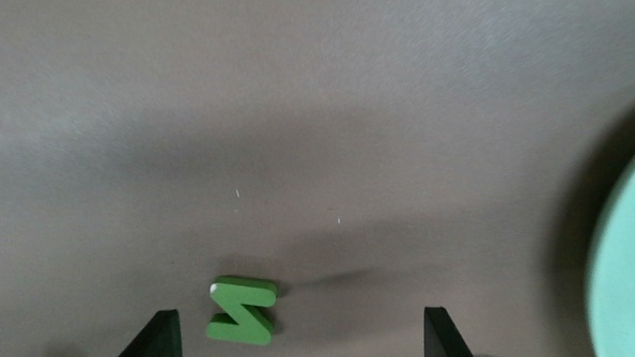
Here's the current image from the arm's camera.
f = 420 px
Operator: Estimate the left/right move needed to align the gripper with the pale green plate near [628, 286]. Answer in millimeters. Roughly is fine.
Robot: right by 153
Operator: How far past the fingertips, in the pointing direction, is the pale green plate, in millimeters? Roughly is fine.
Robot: 30
